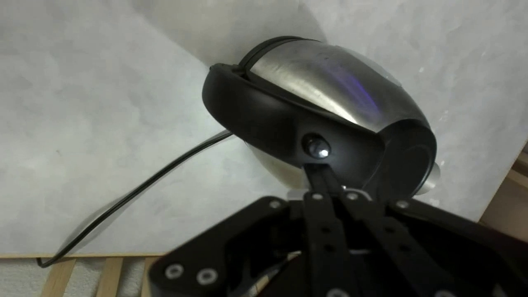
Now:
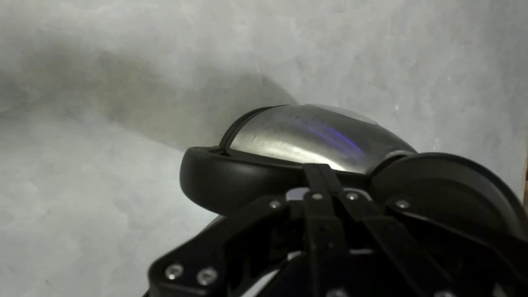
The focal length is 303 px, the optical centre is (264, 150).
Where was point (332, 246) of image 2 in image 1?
on the gripper
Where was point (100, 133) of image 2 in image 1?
[124, 21]
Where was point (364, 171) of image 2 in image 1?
[375, 130]
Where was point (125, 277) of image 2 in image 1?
[128, 165]
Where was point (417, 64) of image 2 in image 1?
[459, 30]
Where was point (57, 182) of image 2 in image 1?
[76, 61]
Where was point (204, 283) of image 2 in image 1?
on the gripper
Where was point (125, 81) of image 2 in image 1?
out of view
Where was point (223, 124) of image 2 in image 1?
[248, 43]
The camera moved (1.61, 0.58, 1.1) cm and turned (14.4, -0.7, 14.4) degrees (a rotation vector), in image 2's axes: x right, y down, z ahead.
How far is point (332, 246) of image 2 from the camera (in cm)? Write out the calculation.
In image 1: it moves with the camera, so can't triangulate
Estimated depth ≈ 8.9 cm
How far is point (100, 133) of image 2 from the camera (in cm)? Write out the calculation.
In image 1: (124, 21)
Lens distortion: small
Corrected for the turn = (124, 21) rotated by (-14.4, 0.7, -14.4) degrees = (119, 139)
Shift in x = 119 - 100 = 19 px
Pixels from centre = 119 - 264 = -145 px
Depth = (focal length · move right - pixels from centre · move ahead) / shift = (303 · 1.61 - (-145) · 1.1) / 19 = (487.83 - (-159.5)) / 19 = 647.33 / 19 = 34.1 cm
